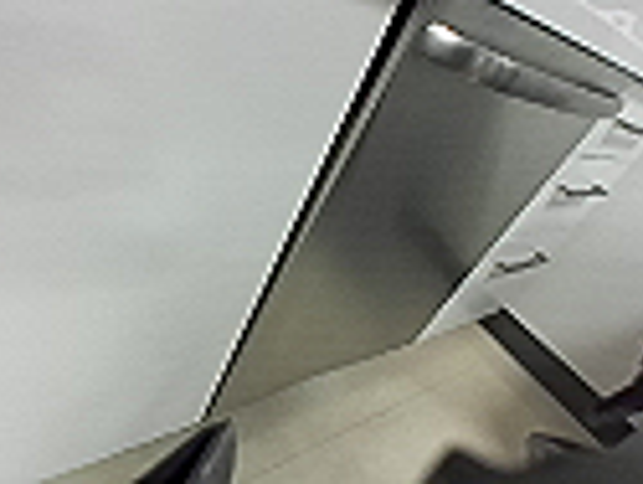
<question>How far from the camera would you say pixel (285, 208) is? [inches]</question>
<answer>Pixel (285, 208) sits about 20.8 inches away.</answer>
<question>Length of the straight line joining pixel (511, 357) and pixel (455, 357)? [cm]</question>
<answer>My estimate is 25.7 centimeters.</answer>
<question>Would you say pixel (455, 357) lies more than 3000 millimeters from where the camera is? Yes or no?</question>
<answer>No</answer>
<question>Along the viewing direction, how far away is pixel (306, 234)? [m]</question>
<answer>Estimated at 0.580 meters.</answer>
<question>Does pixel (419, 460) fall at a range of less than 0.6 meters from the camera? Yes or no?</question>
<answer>No</answer>
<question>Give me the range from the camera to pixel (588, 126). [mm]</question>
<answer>It's about 892 millimeters away.</answer>
